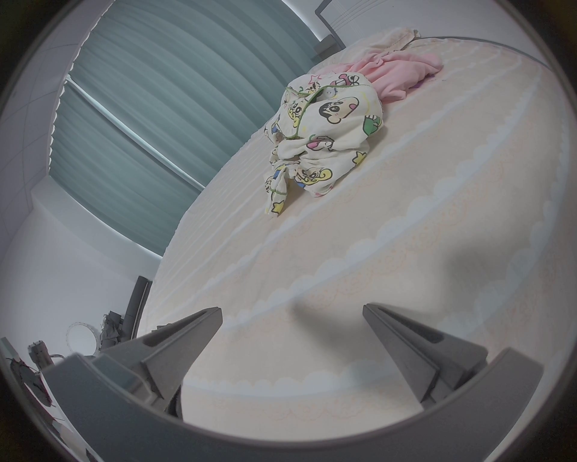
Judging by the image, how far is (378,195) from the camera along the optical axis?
124mm

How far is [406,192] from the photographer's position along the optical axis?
4.21 inches

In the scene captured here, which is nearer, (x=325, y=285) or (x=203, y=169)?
(x=325, y=285)

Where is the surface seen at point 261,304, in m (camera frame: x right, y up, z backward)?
(-0.027, -0.075, -0.151)

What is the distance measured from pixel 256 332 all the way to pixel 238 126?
1.566 m

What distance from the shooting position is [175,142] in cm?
116.7

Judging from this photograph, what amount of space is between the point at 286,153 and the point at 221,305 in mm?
234

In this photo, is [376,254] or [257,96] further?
[257,96]

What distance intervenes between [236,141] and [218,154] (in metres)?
0.222

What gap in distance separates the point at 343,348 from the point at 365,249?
71 millimetres

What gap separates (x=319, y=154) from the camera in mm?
173

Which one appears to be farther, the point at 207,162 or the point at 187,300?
the point at 207,162

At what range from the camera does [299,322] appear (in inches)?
4.49

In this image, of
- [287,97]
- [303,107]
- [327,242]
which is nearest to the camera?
[327,242]

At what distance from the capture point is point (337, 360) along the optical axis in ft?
0.265

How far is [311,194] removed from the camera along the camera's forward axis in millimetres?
182

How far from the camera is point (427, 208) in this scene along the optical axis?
3.53 inches

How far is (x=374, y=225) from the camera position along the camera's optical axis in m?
0.114

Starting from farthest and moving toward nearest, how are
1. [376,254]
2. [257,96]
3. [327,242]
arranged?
[257,96], [327,242], [376,254]

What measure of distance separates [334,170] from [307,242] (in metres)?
0.084

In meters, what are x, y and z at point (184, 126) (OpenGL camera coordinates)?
(-0.949, 0.963, -1.097)

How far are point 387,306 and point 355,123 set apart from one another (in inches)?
6.85

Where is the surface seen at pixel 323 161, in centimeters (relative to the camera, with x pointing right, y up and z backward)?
(4.2, 8.2, -17.0)
